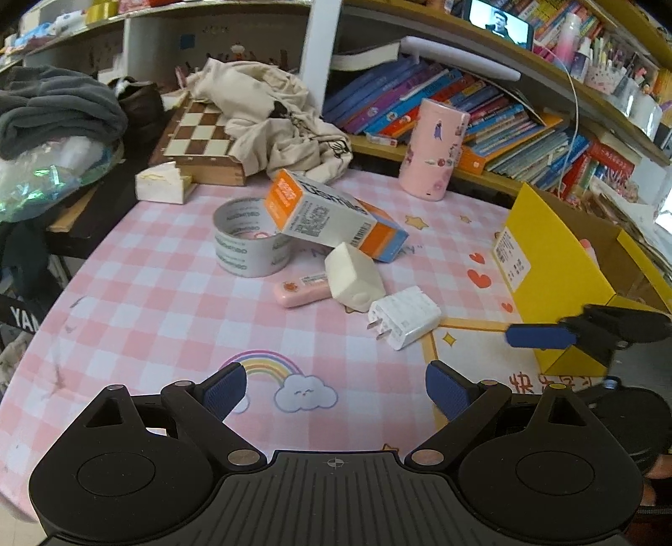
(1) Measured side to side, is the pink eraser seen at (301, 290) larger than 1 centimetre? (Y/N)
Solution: Y
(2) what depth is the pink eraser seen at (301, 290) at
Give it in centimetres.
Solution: 26.3 centimetres
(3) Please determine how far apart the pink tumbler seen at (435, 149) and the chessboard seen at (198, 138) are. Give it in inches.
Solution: 13.9 inches
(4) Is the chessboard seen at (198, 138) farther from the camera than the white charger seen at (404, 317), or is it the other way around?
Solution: the chessboard
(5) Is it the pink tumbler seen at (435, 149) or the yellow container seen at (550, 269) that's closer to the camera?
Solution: the yellow container
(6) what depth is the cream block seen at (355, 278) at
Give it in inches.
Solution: 10.0 inches
